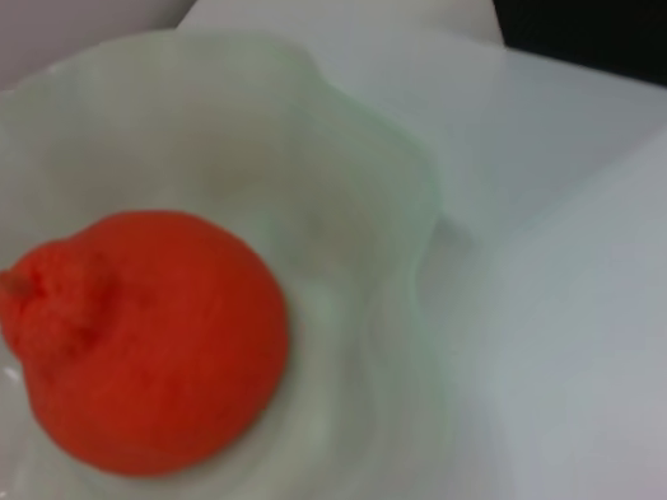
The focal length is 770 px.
Prompt: From where this photo was taken, how far away is the spot at (233, 463)? Use cm. Leave out the unit.
Response: 25.1

Prompt: Give the depth of the orange seen at (147, 337) relative to the camera. Use cm. Leave out the unit.
Response: 21.4

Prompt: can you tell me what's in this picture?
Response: a blurry close-up of a reddish-orange fruit, possibly fake, in a pale green wavy-edged dish on a white surface, with something black in the top right corner.

Prompt: Depth to the pale fruit plate seen at (357, 182), please. Use cm. Leave out the unit.
Response: 24.0

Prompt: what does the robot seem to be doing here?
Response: it looks like it's either putting a fruit in a dish or about to take it out.

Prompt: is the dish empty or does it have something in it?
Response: it's not empty, there's a single reddish-orange fruit in it.

